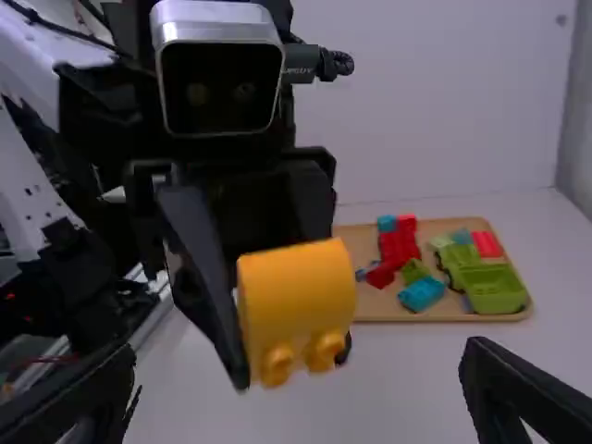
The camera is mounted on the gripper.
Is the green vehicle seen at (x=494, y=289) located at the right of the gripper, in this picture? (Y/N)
Y
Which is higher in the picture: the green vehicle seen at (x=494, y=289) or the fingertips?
the green vehicle seen at (x=494, y=289)
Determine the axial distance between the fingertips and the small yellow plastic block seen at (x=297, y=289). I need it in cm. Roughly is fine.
1
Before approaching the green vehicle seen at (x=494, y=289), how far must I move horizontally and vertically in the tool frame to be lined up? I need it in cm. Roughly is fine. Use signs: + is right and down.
25, 20
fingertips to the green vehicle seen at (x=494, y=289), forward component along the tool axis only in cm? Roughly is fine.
31
